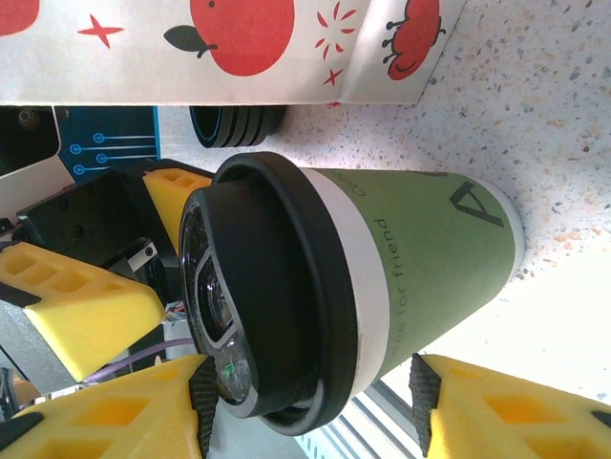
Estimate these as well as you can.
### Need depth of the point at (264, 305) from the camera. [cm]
Roughly 8.7 centimeters.

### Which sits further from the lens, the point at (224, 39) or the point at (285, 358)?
The point at (224, 39).

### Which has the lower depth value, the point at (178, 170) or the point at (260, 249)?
The point at (260, 249).

